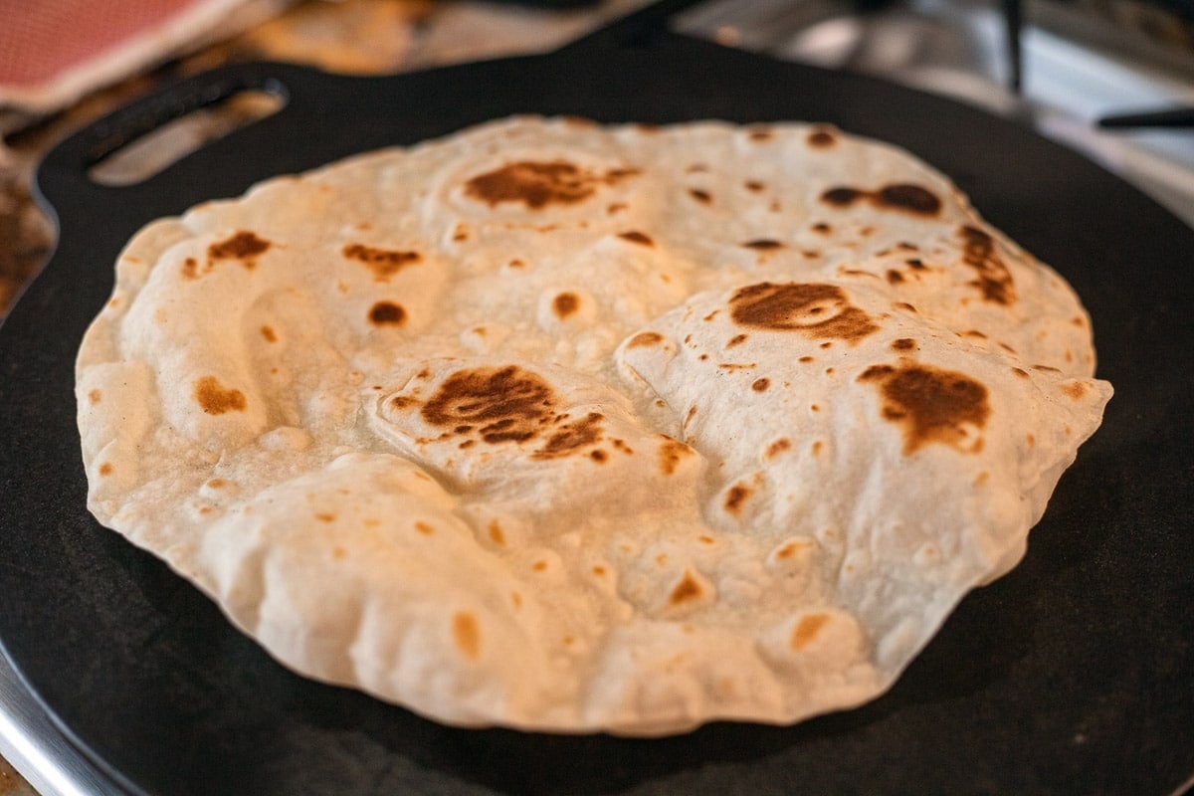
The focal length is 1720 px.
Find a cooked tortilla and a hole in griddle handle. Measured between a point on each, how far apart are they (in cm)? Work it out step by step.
Cooked tortilla: at (586, 418), depth: about 39.0 cm
Hole in griddle handle: at (183, 136), depth: about 57.9 cm
Offset across the image: about 16.5 cm
Depth offset = 57.9 - 39.0 = 18.9 cm
Straight-line distance = sqrt(offset across the image^2 + depth offset^2) = sqrt(16.5^2 + 18.9^2) = 25.1 cm
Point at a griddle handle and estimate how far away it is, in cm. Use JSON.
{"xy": [147, 120], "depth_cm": 51.0}
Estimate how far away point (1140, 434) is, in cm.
41.5
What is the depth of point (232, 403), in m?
0.400
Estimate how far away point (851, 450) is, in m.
0.374
